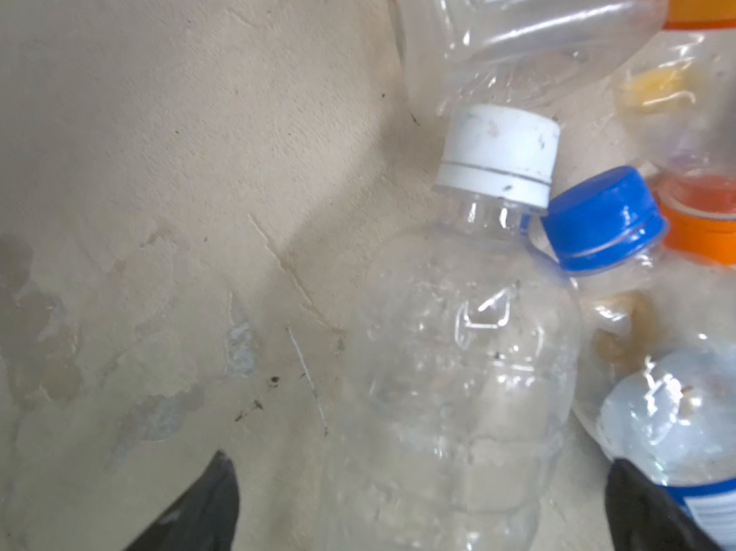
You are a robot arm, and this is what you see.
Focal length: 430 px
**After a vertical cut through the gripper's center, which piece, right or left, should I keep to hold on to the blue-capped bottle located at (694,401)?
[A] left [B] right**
[B]

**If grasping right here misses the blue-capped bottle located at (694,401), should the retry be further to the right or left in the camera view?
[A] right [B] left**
[A]

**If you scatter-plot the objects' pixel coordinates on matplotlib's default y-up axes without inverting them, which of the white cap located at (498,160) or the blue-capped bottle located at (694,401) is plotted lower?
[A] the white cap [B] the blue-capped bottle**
[A]

